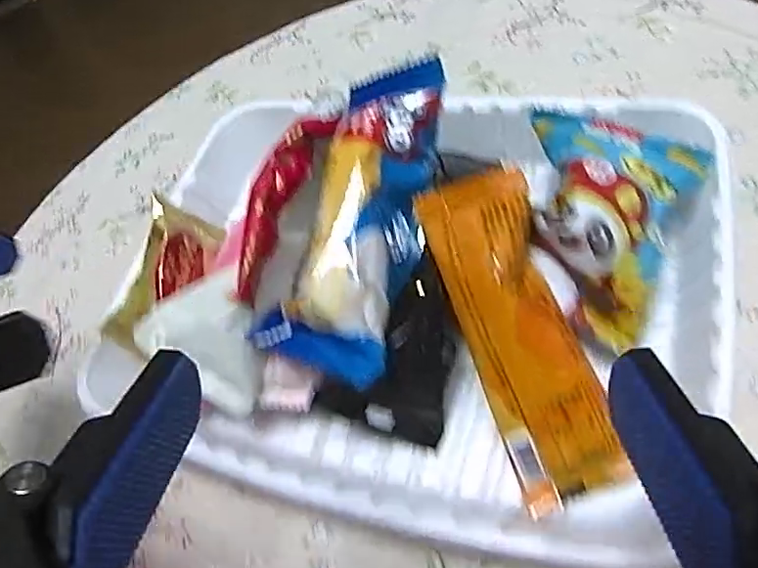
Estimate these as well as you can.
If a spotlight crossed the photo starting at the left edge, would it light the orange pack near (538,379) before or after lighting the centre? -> after
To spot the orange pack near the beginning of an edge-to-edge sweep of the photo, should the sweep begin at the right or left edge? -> right
